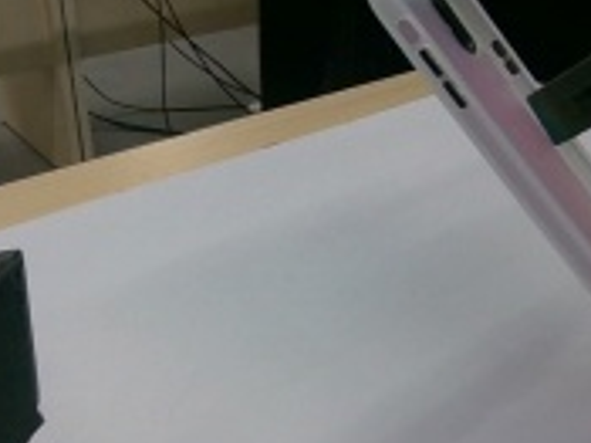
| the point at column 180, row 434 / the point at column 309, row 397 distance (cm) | 6.0 |
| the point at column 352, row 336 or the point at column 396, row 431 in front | point at column 396, row 431 |
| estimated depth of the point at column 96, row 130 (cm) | 219.0 |
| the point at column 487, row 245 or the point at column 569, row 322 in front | point at column 569, row 322 |
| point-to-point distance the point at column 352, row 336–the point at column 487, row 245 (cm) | 12.4 |
